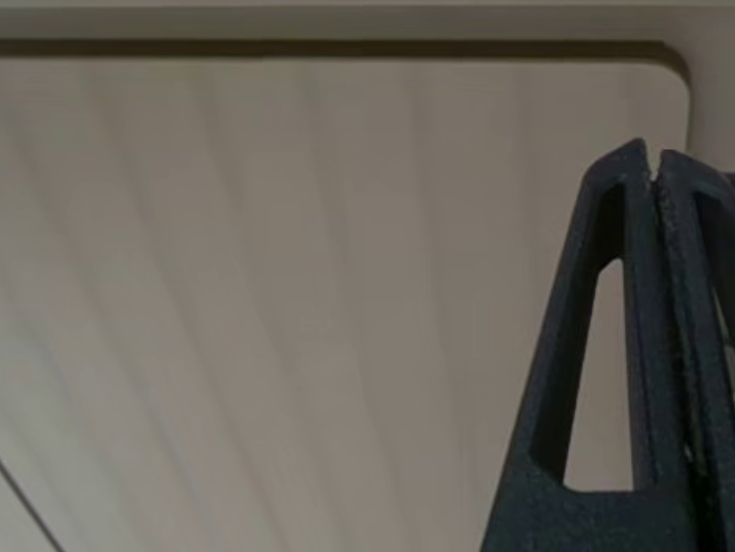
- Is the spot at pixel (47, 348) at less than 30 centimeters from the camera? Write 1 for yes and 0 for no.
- 0
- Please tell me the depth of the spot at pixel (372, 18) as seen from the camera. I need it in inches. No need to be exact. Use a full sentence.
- In camera coordinates, the spot at pixel (372, 18) has a depth of 16 inches.
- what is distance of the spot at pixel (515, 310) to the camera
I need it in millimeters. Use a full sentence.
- From where the picture was taken, the spot at pixel (515, 310) is about 509 millimeters away.
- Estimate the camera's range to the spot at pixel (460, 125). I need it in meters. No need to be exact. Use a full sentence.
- The spot at pixel (460, 125) appears at a camera distance of 0.43 meters.
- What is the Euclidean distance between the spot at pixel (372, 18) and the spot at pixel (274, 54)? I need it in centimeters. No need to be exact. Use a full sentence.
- The 3D distance between the spot at pixel (372, 18) and the spot at pixel (274, 54) comes to 4 centimeters.
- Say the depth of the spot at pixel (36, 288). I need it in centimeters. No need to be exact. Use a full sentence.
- The spot at pixel (36, 288) lies at roughly 56 centimeters from the camera.
